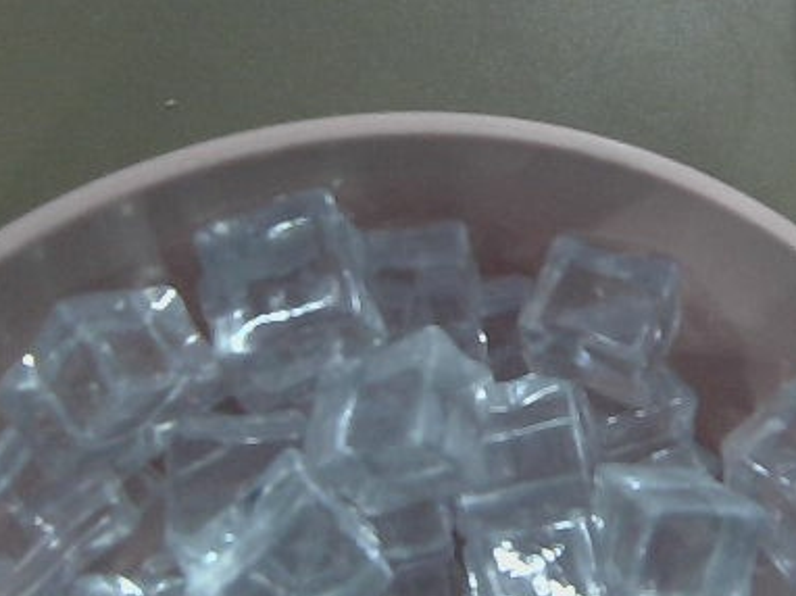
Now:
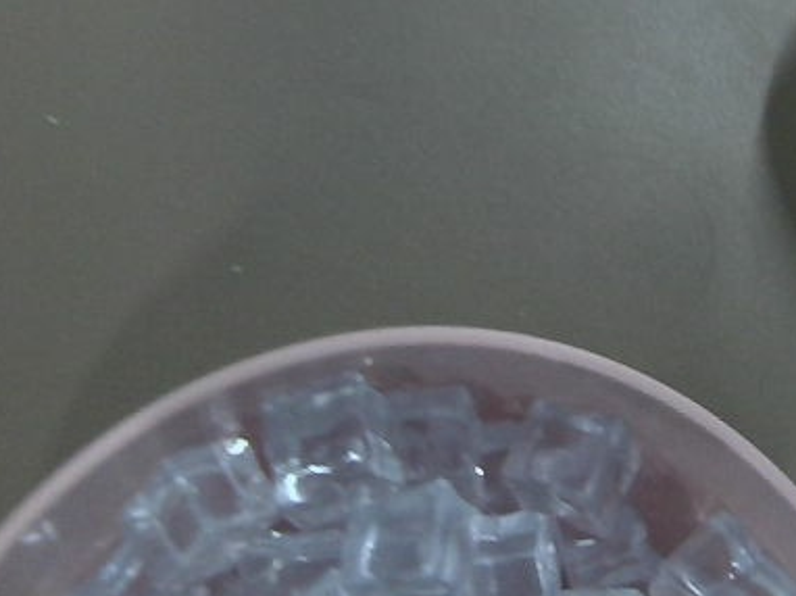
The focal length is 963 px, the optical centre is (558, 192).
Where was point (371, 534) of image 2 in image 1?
[347, 401]
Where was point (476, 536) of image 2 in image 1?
[484, 405]
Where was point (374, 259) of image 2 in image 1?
[343, 94]
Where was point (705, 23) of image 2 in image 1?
out of view
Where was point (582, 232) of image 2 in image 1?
[597, 68]
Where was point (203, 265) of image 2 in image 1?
[128, 96]
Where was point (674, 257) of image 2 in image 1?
[705, 100]
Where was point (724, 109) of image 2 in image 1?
out of view
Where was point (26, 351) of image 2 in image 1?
out of view
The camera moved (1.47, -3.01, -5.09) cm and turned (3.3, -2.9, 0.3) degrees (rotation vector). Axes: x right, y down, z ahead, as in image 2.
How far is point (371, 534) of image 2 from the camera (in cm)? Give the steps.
Match in image 1: (347, 401)
Lens distortion: small
Corrected for the turn = (347, 401) rotated by (-3.3, 2.9, -0.3) degrees = (396, 459)
Parallax in y = 459 − 534 = -75 px
Pixels from centre = 459 − 192 = 267 px
Depth = (focal length × move down − pixels from centre × move ahead) ÷ parallax = (963 × (-3.01) − 267 × (-5.09)) ÷ (-75) = (-2898.63 − (-1359.03)) ÷ (-75) = -1539.6 ÷ (-75) = 20.5 cm
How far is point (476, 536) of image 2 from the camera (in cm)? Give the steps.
Match in image 1: (484, 405)
Lens distortion: small
Corrected for the turn = (484, 405) rotated by (-3.3, 2.9, -0.3) degrees = (533, 464)
Parallax in y = 464 − 536 = -72 px
Pixels from centre = 464 − 192 = 272 px
Depth = (focal length × move down − pixels from centre × move ahead) ÷ parallax = (963 × (-3.01) − 272 × (-5.09)) ÷ (-72) = (-2898.63 − (-1384.48)) ÷ (-72) = -1514.15 ÷ (-72) = 21.0 cm
